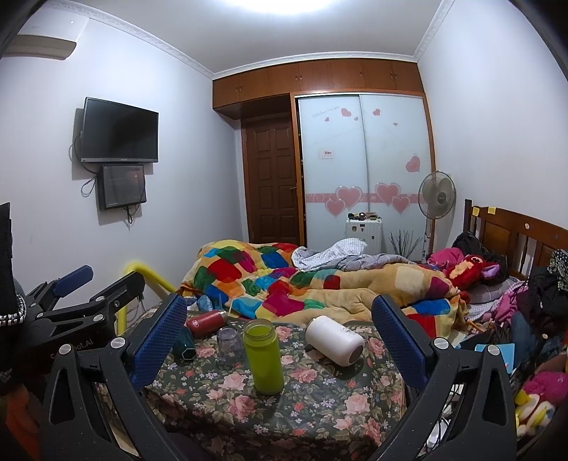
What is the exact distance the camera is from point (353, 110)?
2.090m

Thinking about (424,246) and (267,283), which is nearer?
(267,283)

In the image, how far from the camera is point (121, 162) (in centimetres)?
117.6

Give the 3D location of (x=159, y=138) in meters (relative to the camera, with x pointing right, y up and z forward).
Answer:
(-1.092, 0.826, 1.596)

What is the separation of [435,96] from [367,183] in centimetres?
131.8

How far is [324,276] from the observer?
1052 millimetres

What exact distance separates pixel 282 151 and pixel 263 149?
0.950 feet

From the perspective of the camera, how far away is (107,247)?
1129 mm

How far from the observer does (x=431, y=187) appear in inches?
62.22

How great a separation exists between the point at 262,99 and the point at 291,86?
1.274 ft

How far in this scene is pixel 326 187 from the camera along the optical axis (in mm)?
2362

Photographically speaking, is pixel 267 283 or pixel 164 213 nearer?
pixel 267 283

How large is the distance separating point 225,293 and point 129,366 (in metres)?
0.928

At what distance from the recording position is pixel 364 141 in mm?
2139

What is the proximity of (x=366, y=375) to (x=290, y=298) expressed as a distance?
0.570 m

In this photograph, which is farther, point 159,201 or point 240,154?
point 240,154

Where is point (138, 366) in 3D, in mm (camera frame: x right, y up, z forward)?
(-62, -59, 66)

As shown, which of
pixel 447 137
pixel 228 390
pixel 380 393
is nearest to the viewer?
pixel 380 393

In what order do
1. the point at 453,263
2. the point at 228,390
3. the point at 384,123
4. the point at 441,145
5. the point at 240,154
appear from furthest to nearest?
the point at 240,154 > the point at 384,123 > the point at 441,145 > the point at 453,263 > the point at 228,390

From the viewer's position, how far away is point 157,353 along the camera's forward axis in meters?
0.084

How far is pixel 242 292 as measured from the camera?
0.991 meters

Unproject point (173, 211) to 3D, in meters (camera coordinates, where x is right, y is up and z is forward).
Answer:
(-1.022, 0.182, 1.851)

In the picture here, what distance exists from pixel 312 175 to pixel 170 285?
5.970ft
